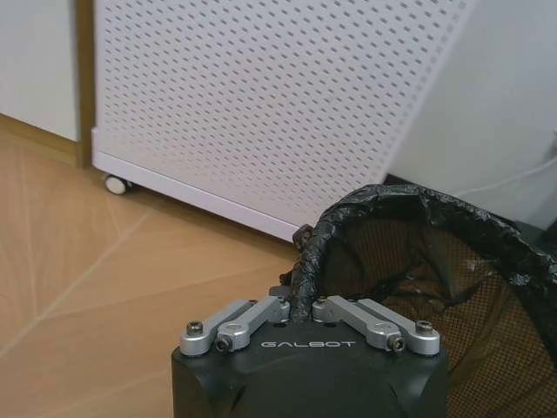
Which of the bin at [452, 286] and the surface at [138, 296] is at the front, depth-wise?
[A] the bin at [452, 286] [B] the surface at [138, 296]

A

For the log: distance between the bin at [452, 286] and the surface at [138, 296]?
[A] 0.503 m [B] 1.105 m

A

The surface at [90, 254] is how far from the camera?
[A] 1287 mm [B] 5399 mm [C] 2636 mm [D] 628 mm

D

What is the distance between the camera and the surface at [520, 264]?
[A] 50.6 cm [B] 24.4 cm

B

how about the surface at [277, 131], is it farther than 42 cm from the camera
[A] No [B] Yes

B

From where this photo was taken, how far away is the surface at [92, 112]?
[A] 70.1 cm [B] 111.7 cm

A

